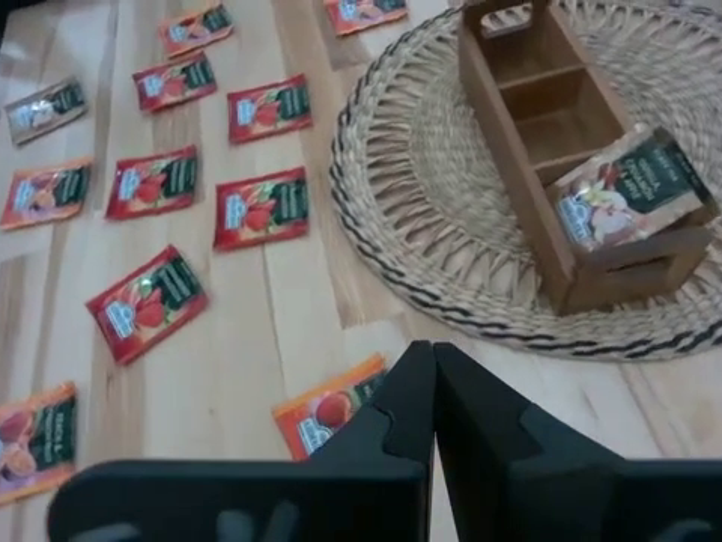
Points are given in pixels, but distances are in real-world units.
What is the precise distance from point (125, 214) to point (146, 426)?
0.597ft

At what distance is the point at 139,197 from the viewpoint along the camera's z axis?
1.370 feet

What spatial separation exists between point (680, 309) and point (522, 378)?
0.349 feet

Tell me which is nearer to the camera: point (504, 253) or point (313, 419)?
point (313, 419)

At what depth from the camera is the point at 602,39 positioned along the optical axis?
0.417 metres

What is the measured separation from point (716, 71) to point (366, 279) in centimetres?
32.8

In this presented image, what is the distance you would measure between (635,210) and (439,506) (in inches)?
7.70

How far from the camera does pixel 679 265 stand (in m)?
0.270

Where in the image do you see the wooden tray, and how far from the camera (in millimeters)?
(549, 112), 361 millimeters

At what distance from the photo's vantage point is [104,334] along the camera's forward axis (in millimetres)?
356

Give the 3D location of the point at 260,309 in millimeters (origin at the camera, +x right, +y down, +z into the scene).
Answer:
(-70, 27, 347)

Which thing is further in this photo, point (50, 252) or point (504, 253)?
point (50, 252)

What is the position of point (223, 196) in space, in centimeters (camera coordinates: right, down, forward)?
(-11.1, -6.0, 40.2)

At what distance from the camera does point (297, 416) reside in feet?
0.994

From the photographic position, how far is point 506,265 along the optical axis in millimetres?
327

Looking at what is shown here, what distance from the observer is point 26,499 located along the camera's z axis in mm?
310

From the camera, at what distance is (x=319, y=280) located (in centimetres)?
35.1
